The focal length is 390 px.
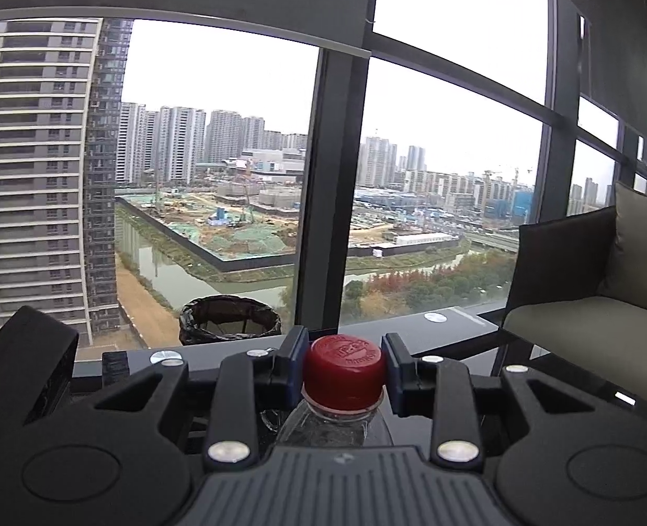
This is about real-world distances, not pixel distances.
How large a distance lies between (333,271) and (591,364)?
85.9 centimetres

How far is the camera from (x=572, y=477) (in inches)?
1.81

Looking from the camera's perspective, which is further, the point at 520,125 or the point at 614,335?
the point at 520,125

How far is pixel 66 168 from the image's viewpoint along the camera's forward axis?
0.92 m

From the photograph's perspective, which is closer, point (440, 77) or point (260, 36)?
point (260, 36)

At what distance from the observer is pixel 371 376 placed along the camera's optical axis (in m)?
0.13

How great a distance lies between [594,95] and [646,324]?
5.779ft

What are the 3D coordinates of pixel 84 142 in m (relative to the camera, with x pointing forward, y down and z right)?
(0.928, -0.335, -0.689)

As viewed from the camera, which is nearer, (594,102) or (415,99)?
(415,99)

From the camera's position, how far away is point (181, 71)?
1004 mm

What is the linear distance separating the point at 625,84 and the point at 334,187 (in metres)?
2.61

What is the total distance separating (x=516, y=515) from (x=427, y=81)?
1.64 metres

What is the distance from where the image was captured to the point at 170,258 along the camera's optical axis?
1.17m

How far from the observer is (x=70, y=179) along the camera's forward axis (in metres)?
0.94

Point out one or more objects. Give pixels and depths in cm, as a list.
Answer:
- black-lined bin (230, 317): 123.1 cm
- red cap (343, 371): 12.5 cm

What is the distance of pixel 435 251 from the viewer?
1727 mm

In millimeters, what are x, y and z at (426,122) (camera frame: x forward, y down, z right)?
(1491, -575, 417)

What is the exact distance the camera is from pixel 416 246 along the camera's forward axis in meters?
1.65
